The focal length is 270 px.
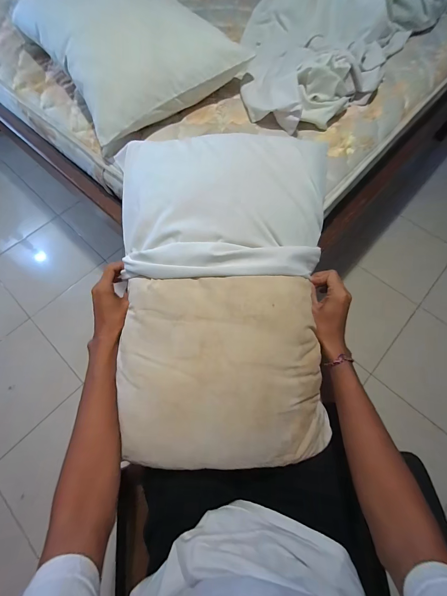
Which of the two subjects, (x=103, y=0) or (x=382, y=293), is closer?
(x=103, y=0)

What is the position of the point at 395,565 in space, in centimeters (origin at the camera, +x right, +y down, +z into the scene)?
(20.3, 31.7, 31.7)

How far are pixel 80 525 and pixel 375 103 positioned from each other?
1.057 metres

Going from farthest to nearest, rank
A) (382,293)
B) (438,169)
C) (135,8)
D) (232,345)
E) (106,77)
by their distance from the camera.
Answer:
(438,169) > (382,293) > (135,8) > (106,77) > (232,345)

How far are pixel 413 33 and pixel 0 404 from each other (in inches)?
76.26

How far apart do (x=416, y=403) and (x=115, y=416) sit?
1319 mm

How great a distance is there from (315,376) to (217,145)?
41.8cm

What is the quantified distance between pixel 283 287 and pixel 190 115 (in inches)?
23.69

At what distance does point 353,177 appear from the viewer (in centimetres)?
65.5

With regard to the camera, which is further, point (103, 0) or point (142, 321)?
point (103, 0)

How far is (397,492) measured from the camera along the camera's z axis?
338 mm

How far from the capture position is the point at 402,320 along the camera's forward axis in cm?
116.4

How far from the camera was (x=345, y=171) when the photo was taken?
65.2 centimetres

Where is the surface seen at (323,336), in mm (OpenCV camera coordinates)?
(164, 64, 440)

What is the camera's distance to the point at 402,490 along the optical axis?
337 mm

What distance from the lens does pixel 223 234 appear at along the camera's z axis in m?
0.413

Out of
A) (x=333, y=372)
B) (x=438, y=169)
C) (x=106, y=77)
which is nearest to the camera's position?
(x=333, y=372)

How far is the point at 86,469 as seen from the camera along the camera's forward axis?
36.3 cm

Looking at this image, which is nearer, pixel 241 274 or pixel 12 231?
pixel 241 274

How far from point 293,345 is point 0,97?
1.227 metres

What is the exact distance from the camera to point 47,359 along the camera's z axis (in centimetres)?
116.5

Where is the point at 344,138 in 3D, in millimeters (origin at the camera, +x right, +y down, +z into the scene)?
(301, -396, 668)

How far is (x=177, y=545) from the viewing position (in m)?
0.397
